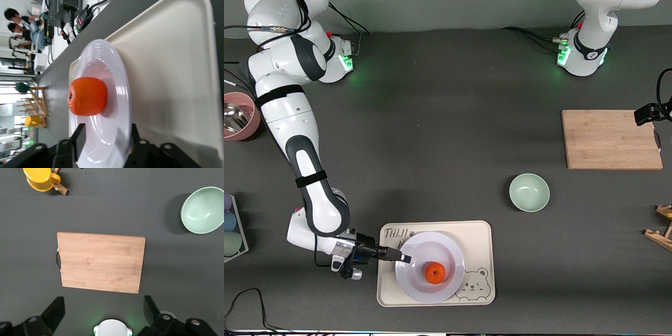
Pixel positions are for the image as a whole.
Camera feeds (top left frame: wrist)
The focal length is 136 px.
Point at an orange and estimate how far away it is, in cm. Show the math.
Location: (87, 96)
Opposite edges: (68, 96), (107, 96)
Size in the image = 107 - 68 = 39 px
Actual size ≈ 6.5 cm
Depth = focal length * actual size / size in the image = 136 * 6.5 / 39 = 22.7 cm
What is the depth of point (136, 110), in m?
0.183
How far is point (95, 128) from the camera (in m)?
0.267
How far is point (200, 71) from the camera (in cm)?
12.0
